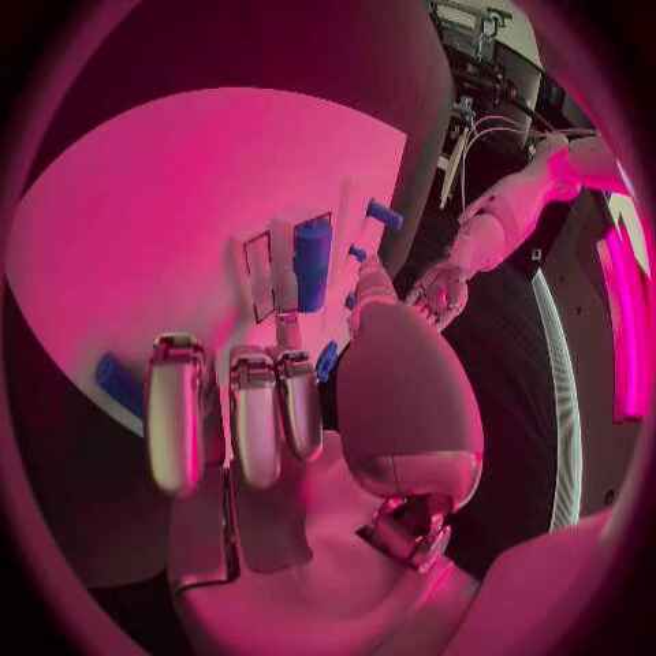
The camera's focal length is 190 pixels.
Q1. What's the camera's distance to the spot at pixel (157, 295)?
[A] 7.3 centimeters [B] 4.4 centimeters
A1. [A] 7.3 centimeters

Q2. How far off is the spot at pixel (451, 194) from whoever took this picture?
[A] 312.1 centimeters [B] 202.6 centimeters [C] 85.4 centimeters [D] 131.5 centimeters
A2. [D] 131.5 centimeters

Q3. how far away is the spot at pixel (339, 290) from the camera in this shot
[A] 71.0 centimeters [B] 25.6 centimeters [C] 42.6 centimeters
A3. [B] 25.6 centimeters

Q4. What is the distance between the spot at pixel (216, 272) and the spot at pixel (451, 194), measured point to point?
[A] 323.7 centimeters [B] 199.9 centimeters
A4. [B] 199.9 centimeters

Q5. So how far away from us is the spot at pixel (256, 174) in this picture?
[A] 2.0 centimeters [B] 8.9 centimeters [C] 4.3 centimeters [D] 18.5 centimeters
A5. [B] 8.9 centimeters

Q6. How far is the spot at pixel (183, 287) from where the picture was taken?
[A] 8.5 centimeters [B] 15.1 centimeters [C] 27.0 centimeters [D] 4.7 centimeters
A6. [A] 8.5 centimeters

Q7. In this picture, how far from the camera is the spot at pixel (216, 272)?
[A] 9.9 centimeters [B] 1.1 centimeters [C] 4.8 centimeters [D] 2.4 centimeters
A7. [A] 9.9 centimeters

